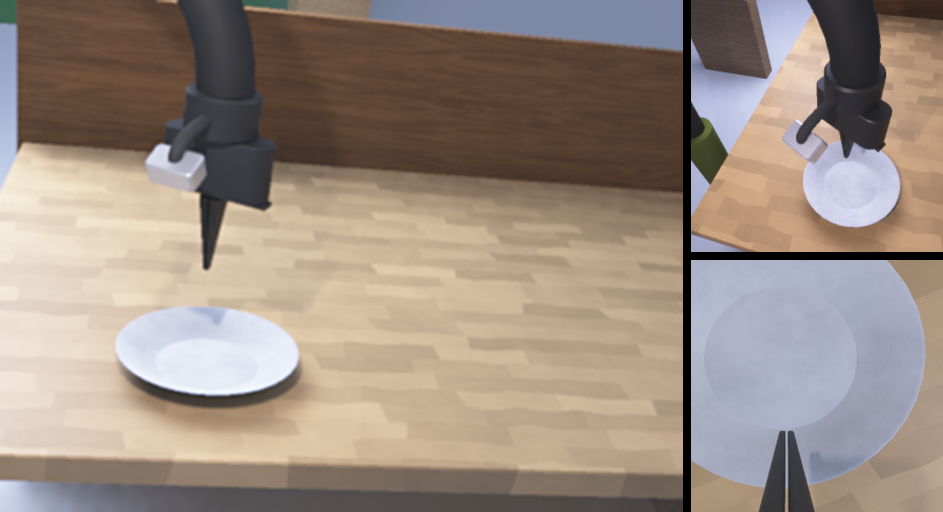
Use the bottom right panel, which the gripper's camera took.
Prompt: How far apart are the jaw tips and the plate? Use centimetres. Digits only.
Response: 11.9

